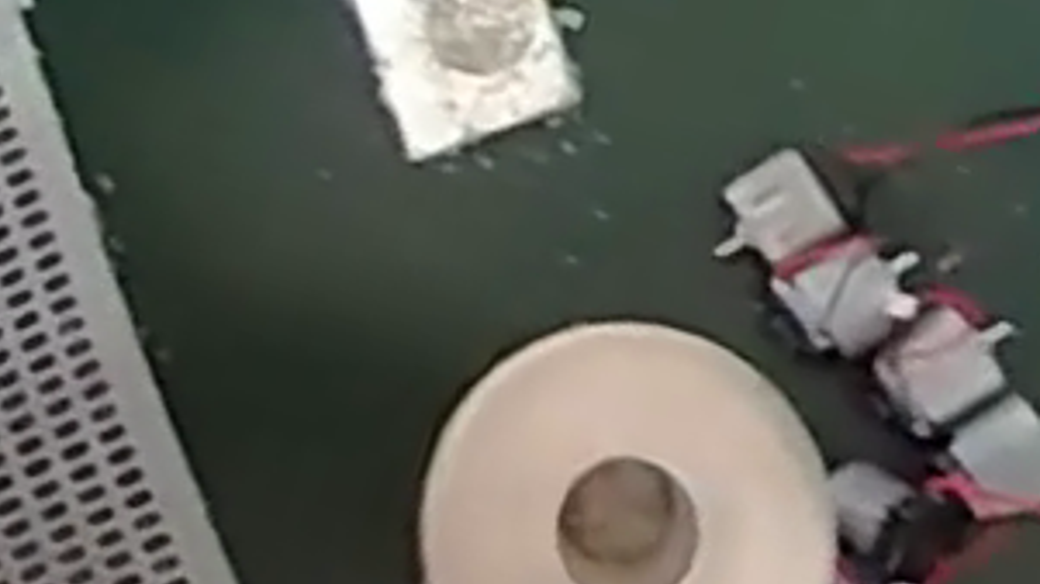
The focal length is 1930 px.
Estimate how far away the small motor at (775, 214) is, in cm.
36.7
